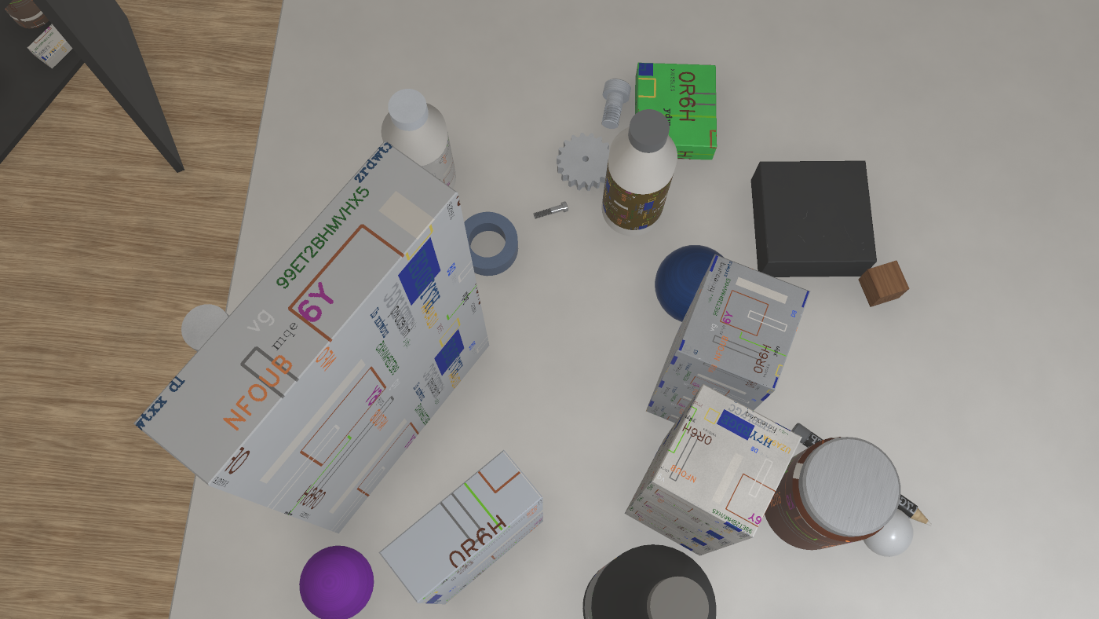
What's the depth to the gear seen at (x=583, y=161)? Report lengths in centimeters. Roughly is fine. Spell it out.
eighty-nine centimetres
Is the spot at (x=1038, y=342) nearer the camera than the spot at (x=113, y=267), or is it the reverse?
the spot at (x=1038, y=342)
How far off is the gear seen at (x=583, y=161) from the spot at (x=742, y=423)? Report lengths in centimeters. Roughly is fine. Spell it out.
thirty-five centimetres
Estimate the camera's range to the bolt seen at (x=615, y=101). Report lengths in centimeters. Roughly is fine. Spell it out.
ninety centimetres
